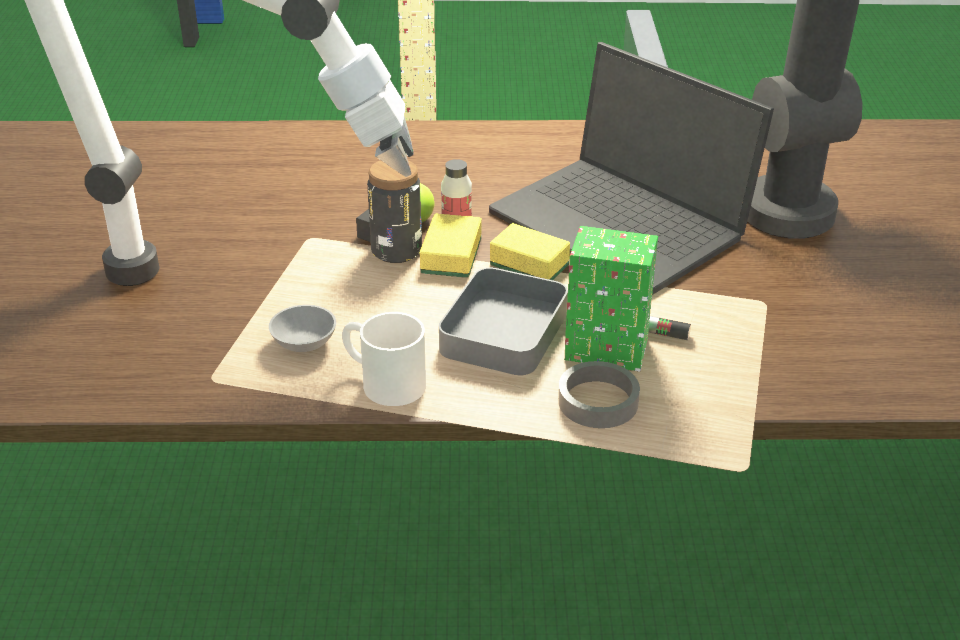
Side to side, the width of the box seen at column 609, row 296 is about 0.1 m.
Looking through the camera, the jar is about 1.6 m away.
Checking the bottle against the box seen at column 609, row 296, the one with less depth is the box.
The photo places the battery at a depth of 1.5 m.
